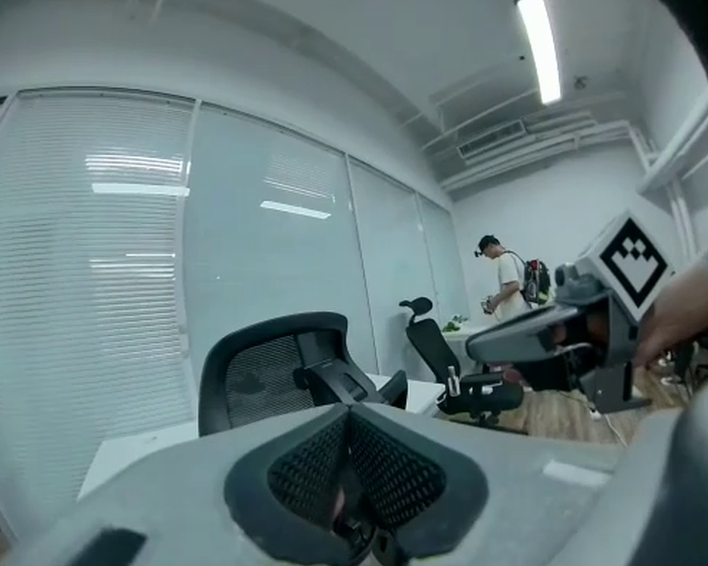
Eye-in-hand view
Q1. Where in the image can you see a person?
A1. (506, 282)

